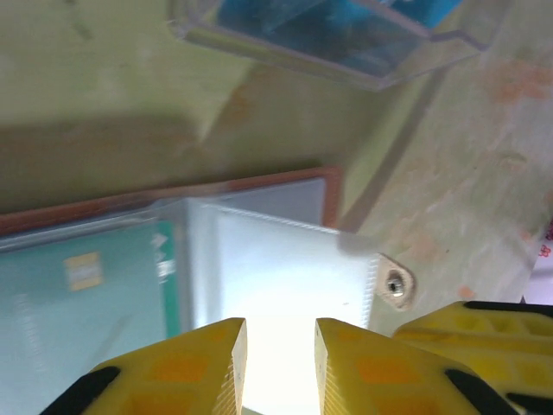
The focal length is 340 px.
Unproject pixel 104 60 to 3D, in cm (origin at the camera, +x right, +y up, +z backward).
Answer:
(-4.7, 4.0, -9.2)

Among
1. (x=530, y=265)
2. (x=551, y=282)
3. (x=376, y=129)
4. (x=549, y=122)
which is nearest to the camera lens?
(x=376, y=129)

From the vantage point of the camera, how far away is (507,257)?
0.419 metres

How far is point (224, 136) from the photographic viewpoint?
0.401 feet

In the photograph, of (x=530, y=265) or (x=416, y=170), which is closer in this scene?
(x=416, y=170)

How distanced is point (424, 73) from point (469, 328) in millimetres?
134

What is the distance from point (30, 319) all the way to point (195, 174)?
64mm

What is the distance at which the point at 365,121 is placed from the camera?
0.167 metres

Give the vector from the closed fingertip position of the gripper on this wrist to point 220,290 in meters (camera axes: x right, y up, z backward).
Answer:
(-0.022, -0.001, -0.030)

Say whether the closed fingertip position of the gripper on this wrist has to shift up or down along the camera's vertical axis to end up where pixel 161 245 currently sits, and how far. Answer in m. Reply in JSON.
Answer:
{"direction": "up", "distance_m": 0.018}

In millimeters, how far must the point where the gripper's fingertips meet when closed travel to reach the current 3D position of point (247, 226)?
32

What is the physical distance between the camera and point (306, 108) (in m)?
0.141

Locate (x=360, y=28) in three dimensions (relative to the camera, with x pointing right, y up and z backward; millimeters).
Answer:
(30, 63, -118)

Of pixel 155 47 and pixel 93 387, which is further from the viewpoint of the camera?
pixel 155 47

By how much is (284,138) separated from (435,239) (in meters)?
0.182

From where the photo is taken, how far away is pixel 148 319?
4.49 inches

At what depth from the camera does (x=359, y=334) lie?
0.260 feet

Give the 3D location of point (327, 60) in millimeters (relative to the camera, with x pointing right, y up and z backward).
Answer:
(19, 56, -129)

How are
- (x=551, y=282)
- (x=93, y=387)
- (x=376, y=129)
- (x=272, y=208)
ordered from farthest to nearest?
(x=551, y=282) > (x=376, y=129) > (x=272, y=208) > (x=93, y=387)

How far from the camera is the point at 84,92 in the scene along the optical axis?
9.2cm

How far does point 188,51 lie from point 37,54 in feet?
0.131

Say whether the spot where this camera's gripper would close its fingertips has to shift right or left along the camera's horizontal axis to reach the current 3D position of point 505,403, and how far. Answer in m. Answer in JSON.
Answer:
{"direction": "right", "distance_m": 0.036}

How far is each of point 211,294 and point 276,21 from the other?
9.6cm

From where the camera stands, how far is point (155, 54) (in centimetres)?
10.0

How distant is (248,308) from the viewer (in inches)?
4.94

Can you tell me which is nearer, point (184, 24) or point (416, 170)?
point (184, 24)

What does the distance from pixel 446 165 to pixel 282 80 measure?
0.158 metres
